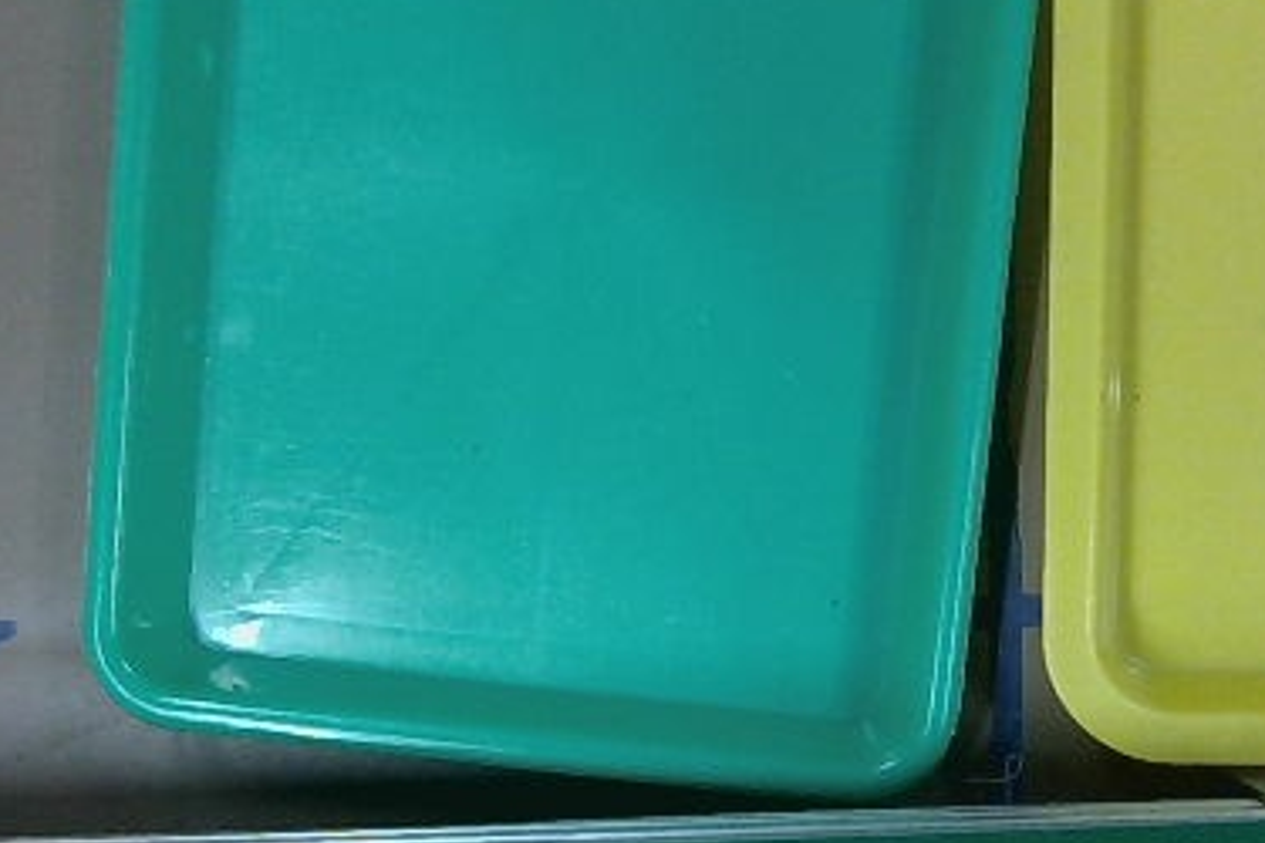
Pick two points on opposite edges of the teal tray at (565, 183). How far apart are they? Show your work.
Actual span ~ 25.0 cm
Edge pixels: (112, 258), (996, 324)
Apparent span = sqrt((996 - 112)**2 + (324 - 258)**2) = 886 px
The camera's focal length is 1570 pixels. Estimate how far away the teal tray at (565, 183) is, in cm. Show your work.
Distance = focal length * actual span / apparent span = 1570 * 25.0 / 886 = 44.3 cm
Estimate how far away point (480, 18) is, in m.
0.46
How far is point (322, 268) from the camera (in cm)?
46.2
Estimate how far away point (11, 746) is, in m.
0.48
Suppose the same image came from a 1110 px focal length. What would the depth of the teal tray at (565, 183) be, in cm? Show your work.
Distance = focal length * actual span / apparent span = 1110 * 25.0 / 886 = 31.3 cm
